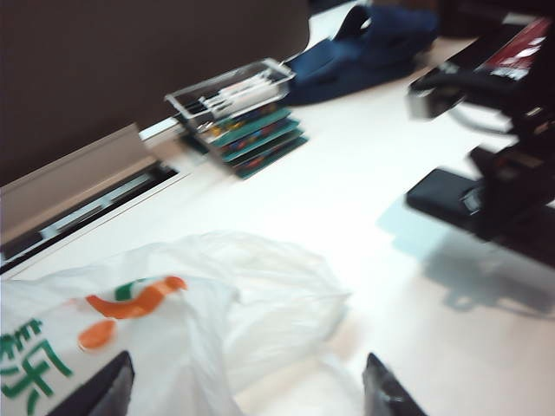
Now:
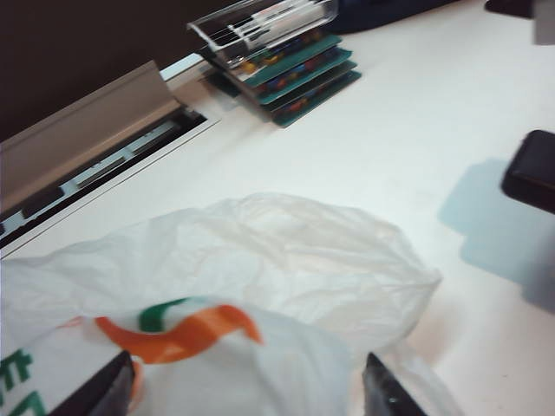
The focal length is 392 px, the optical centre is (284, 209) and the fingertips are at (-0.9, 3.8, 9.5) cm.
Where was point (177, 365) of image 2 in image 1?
[139, 319]
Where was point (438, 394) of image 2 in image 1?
[344, 379]
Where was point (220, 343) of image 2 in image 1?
[166, 300]
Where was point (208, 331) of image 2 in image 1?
[159, 293]
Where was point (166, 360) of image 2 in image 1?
[132, 316]
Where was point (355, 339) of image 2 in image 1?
[284, 337]
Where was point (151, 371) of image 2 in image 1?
[122, 324]
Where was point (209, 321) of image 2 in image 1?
[159, 287]
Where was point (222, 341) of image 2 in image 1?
[167, 298]
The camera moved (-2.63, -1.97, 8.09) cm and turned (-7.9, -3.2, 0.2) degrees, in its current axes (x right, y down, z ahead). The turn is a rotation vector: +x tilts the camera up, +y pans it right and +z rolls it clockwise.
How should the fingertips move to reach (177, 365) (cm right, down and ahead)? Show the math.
Same point in image 1: (139, 319)
Lens distortion: small
Corrected for the turn = (139, 319) rotated by (7.9, 3.2, -0.2) degrees = (167, 261)
Disparity in y = 261 − 365 = -104 px
Pixels from centre = 261 − 209 = 52 px
Depth = (focal length × move down − pixels from centre × move ahead) / disparity = (392 × (-1.97) − 52 × 8.09) / (-104) = (-772.24 − 420.68) / (-104) = -1192.92 / (-104) = 11.5 cm
Right of the camera = (x − centre x) × depth / focal length = (177 − 284) × 11.5 / 392 = -3.1 cm
Down from the camera = (y − centre y) × depth / focal length = (365 − 209) × 11.5 / 392 = 4.6 cm
From the fingertips = (right, down, depth) − fingertips = (-3.1, 4.6, 11.5) − (-0.9, 3.8, 9.5) = (-2.2, 0.8, 2.0) cm
Between the fingers? maybe
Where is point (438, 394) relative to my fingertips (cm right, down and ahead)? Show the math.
Same point in image 1: (344, 379)
Lens distortion: small
Corrected for the turn = (344, 379) rotated by (7.9, 3.2, -0.2) degrees = (364, 319)
Disparity in y = 319 − 394 = -75 px
Pixels from centre = 319 − 209 = 110 px
Depth = (focal length × move down − pixels from centre × move ahead) / disparity = (392 × (-1.97) − 110 × 8.09) / (-75) = (-772.24 − 889.9) / (-75) = -1662.14 / (-75) = 22.2 cm
Right of the camera = (x − centre x) × depth / focal length = (438 − 284) × 22.2 / 392 = 8.7 cm
Down from the camera = (y − centre y) × depth / focal length = (394 − 209) × 22.2 / 392 = 10.5 cm
From the fingertips = (right, down, depth) − fingertips = (8.7, 10.5, 22.2) − (-0.9, 3.8, 9.5) = (9.6, 6.7, 12.7) cm
Between the fingers? no
